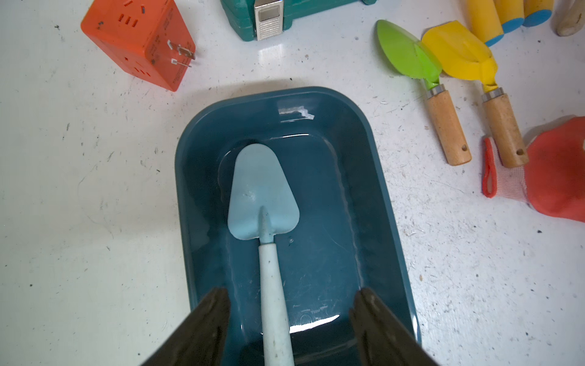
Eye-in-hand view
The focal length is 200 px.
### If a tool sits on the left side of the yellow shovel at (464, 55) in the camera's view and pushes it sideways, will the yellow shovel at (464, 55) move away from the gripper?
yes

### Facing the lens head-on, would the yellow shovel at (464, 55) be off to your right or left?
left

